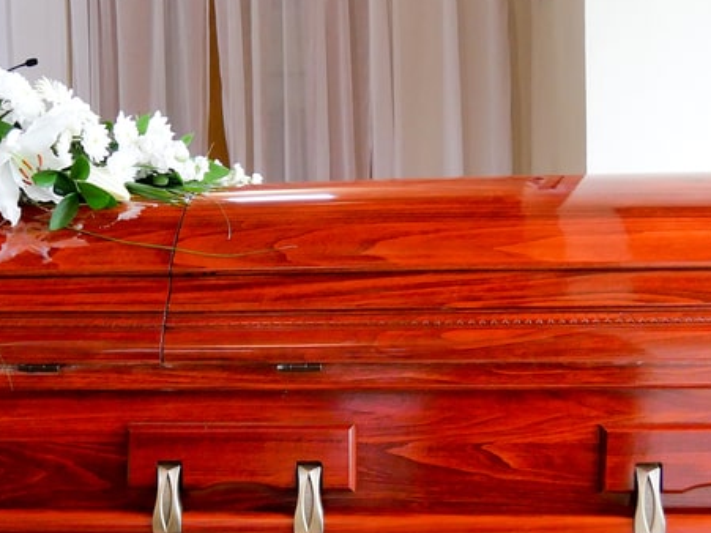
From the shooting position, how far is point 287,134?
4637mm

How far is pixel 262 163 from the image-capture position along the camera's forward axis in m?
4.68

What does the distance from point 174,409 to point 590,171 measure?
1.65 meters

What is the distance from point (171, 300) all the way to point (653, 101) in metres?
1.64

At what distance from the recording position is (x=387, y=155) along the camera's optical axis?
461cm

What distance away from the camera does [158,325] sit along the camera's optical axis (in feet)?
4.21

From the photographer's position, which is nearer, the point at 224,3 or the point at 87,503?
the point at 87,503

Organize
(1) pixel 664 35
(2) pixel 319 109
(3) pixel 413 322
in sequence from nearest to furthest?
(3) pixel 413 322 → (1) pixel 664 35 → (2) pixel 319 109

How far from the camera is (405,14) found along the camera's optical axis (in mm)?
4588

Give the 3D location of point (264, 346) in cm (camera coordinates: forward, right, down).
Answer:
(126, -10, 9)

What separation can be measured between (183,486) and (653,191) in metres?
0.67

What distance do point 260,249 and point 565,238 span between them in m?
0.35

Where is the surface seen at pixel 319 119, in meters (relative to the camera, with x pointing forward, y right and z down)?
(4.62, -0.15, -0.58)

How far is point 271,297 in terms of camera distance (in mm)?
1303

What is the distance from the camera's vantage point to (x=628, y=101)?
105 inches

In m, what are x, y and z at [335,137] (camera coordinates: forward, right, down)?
(4.65, -0.08, -0.51)

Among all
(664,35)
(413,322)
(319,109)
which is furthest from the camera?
(319,109)

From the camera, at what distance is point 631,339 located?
126 centimetres

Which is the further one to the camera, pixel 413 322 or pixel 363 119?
pixel 363 119

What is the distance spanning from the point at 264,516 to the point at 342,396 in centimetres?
16

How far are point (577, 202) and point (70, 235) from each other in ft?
2.02

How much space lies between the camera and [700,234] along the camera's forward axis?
53.5 inches
